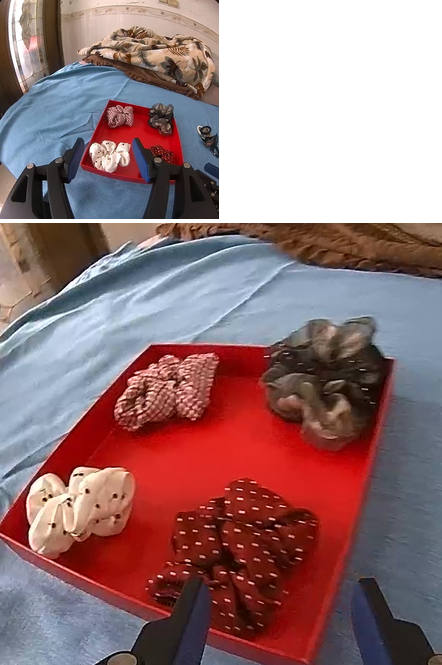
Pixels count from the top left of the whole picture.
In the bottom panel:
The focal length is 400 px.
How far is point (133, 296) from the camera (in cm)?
57.0
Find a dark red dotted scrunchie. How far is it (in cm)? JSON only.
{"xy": [237, 547], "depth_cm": 20.0}
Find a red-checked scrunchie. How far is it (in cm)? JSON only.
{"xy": [166, 390], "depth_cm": 32.3}
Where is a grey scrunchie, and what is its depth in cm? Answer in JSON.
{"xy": [324, 378], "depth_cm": 28.2}
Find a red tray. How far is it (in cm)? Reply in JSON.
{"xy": [216, 457], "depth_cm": 30.0}
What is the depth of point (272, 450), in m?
0.296
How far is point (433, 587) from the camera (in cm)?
21.3
